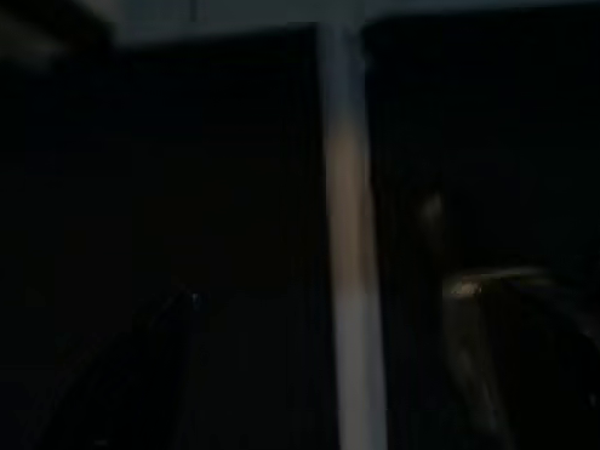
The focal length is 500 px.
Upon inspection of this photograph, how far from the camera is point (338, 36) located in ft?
2.221

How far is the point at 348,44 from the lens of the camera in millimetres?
674

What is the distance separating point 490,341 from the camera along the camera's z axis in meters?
0.097

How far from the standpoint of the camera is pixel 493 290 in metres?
0.100
